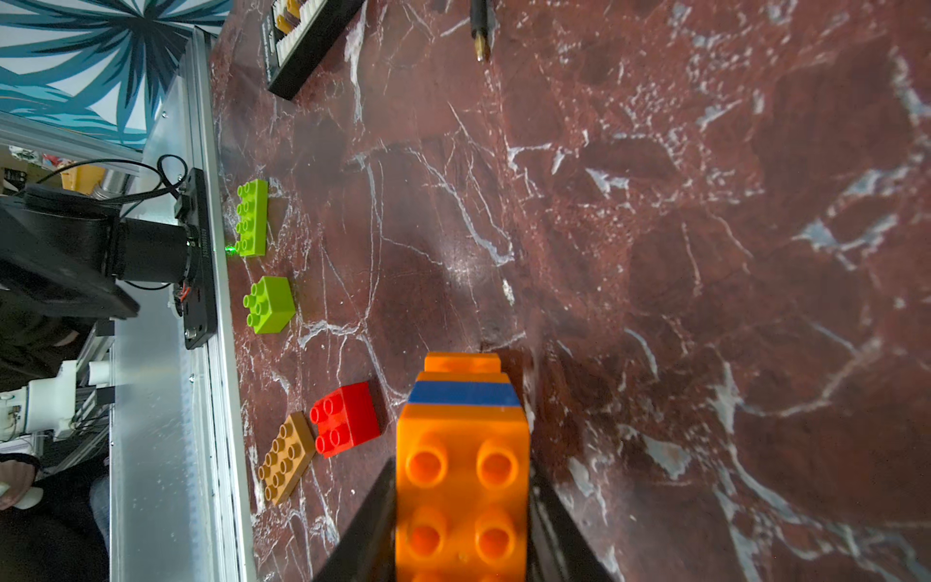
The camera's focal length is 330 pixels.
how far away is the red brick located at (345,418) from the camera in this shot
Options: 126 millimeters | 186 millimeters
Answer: 186 millimeters
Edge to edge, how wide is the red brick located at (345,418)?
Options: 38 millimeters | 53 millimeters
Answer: 38 millimeters
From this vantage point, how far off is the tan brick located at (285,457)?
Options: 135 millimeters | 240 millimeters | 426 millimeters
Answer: 240 millimeters
